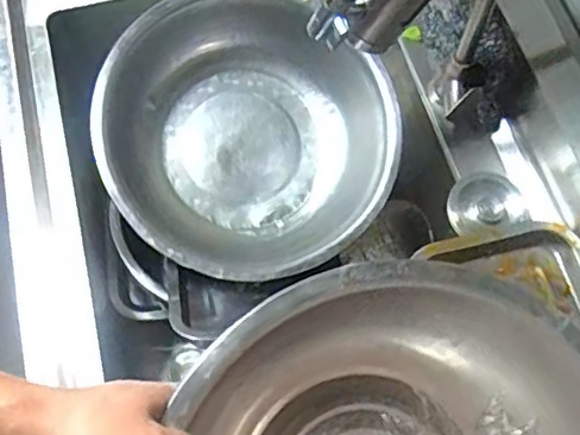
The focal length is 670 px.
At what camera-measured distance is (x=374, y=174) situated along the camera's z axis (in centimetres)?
77.8

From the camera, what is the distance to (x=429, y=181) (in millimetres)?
946

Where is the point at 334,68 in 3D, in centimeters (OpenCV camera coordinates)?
(5.6, -18.9, 84.6)

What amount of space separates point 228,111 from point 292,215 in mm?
157

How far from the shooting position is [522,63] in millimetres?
733

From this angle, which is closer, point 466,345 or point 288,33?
point 466,345

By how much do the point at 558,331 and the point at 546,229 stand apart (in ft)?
0.722

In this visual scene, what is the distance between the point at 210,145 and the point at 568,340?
0.481m

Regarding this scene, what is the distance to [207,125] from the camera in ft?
2.744

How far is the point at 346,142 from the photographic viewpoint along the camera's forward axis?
83.2 centimetres

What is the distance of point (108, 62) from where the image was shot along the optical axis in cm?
72.9

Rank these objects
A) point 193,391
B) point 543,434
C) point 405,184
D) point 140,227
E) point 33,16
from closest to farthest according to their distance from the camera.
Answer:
point 193,391, point 543,434, point 140,227, point 33,16, point 405,184

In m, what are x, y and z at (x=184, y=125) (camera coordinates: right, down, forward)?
(-0.132, -0.116, 0.831)

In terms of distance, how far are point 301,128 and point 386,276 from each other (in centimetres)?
41.4

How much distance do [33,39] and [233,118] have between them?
25.9cm

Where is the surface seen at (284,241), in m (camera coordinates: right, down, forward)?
(-0.007, 0.029, 0.815)

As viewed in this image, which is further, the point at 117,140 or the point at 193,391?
the point at 117,140

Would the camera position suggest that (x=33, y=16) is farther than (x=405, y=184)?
No

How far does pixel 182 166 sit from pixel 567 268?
446mm

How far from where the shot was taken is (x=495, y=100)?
743 millimetres

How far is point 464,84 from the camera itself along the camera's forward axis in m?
0.726

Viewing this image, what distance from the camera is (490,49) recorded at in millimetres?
721

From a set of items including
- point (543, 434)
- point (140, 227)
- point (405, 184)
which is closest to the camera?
point (543, 434)
